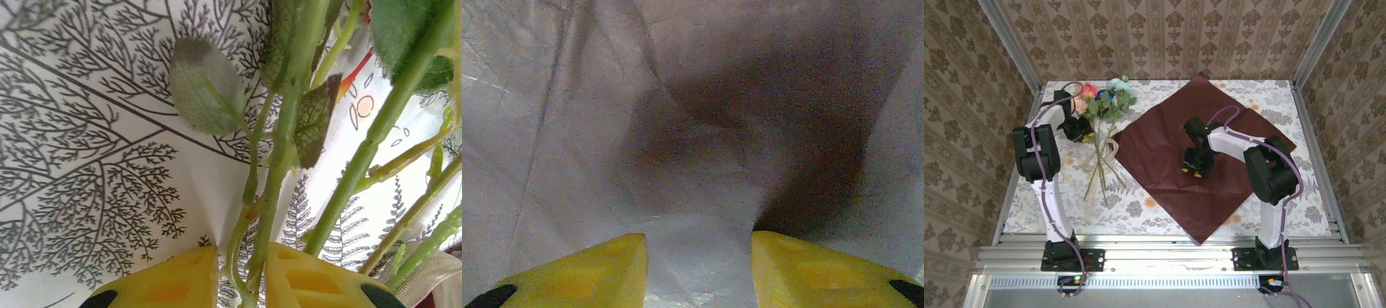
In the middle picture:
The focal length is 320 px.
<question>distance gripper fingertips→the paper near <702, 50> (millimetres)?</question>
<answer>approximately 58 millimetres</answer>
